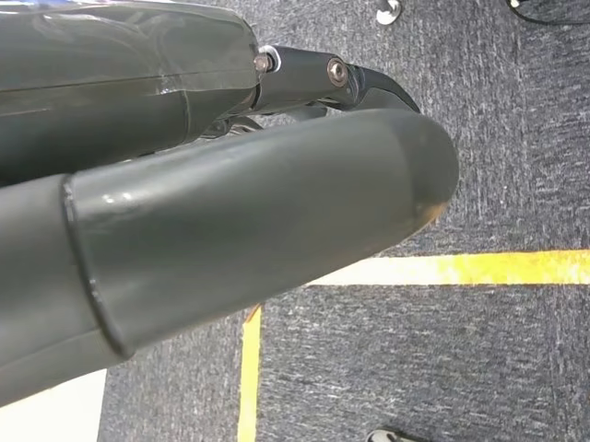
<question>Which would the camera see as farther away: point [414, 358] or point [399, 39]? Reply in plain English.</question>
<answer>Measured from the camera, the farther of point [414, 358] and point [399, 39] is point [399, 39].</answer>
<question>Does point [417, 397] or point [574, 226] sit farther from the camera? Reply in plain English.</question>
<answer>Between point [417, 397] and point [574, 226], the greater distance from the camera belongs to point [417, 397].</answer>
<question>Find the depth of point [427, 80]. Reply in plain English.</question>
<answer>Point [427, 80] lies at roughly 572 mm from the camera.</answer>
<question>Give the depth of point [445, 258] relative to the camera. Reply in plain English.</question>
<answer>Point [445, 258] lies at roughly 510 mm from the camera.</answer>
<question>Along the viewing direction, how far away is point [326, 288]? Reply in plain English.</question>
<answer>The range from the camera to point [326, 288] is 611 mm.</answer>
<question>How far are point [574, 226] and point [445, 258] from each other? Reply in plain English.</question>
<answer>As the crow flies, point [574, 226] to point [445, 258] is 148 mm.</answer>
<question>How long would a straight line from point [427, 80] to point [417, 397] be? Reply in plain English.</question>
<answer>The real-world distance between point [427, 80] and point [417, 397] is approximately 439 mm.</answer>
